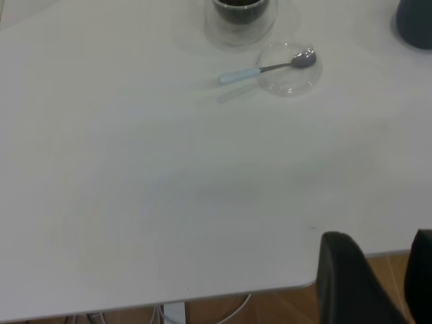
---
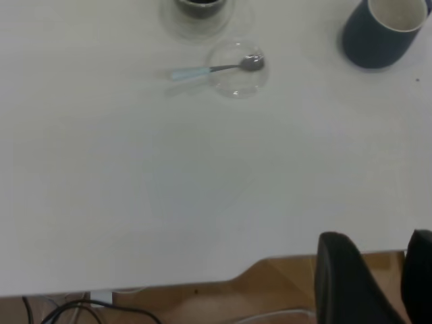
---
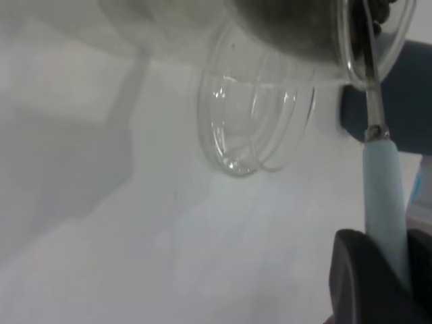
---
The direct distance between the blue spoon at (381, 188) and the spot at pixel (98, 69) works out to 0.10 m.
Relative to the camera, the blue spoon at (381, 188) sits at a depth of 0.11 m.
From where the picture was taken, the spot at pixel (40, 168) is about 0.14 m away.
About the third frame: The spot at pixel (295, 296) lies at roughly 0.41 m from the camera.
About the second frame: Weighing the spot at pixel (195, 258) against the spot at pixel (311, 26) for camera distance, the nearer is the spot at pixel (195, 258).
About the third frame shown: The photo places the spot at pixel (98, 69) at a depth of 0.15 m.
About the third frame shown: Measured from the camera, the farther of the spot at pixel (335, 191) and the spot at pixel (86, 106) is the spot at pixel (335, 191).
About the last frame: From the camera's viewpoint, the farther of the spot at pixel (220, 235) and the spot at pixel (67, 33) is the spot at pixel (220, 235).
